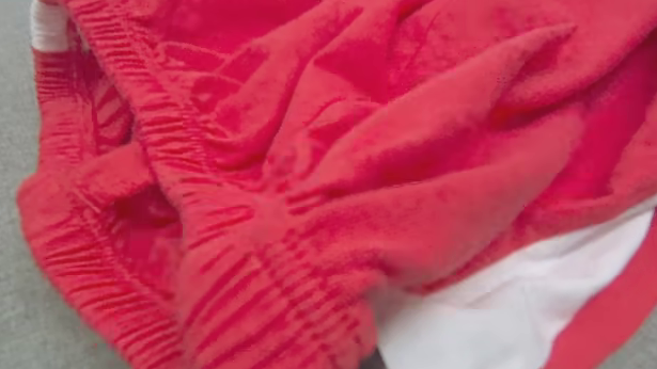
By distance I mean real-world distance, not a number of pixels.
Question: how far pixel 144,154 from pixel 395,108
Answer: ~7.1 cm

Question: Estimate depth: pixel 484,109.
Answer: ~14.5 cm

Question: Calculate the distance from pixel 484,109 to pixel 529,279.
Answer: ~4.7 cm

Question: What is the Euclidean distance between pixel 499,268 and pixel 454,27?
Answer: ~8.9 cm

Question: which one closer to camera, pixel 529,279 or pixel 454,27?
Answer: pixel 529,279

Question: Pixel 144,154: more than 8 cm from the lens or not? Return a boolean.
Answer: true

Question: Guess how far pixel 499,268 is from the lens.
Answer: ~13.6 cm

